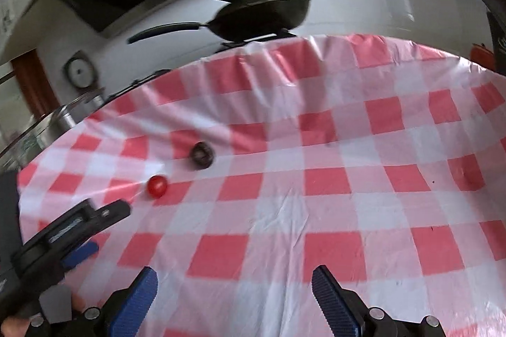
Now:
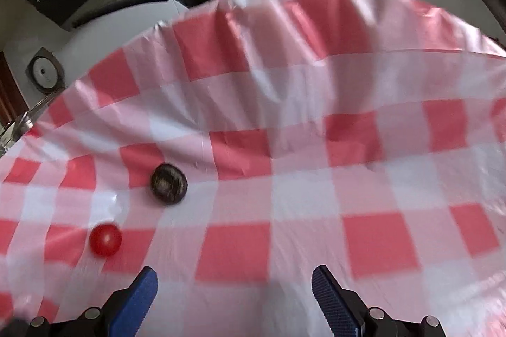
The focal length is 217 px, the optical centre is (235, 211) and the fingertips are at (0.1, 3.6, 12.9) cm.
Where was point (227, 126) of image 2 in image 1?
[241, 121]
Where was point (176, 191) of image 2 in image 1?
[207, 159]
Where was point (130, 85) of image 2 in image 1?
[181, 92]
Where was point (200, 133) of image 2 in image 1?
[224, 124]
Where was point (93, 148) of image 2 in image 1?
[149, 131]
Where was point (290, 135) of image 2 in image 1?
[277, 127]
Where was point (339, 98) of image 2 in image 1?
[306, 104]
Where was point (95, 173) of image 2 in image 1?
[147, 147]
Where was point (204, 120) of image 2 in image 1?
[227, 117]
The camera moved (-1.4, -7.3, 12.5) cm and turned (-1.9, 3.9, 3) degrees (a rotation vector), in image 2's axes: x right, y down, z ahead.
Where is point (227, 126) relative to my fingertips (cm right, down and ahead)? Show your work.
Match in image 1: (241, 121)
Lens distortion: too large to triangulate
Depth by eye: about 19.0 cm
Right of the camera: about -0.7 cm
Down from the camera: about -7.9 cm
From the fingertips = (right, down, depth) - fingertips = (-0.7, -7.9, 19.0) - (0.1, 3.6, 12.9) = (-0.8, -11.5, 6.1) cm
Between the fingers? no
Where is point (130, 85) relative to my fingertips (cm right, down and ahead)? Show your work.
Match in image 1: (181, 92)
Lens distortion: too large to triangulate
Depth by eye: about 16.4 cm
Right of the camera: about -10.1 cm
Down from the camera: about -12.2 cm
From the fingertips = (right, down, depth) - fingertips = (-10.1, -12.2, 16.4) - (0.1, 3.6, 12.9) = (-10.2, -15.8, 3.5) cm
Between the fingers? no
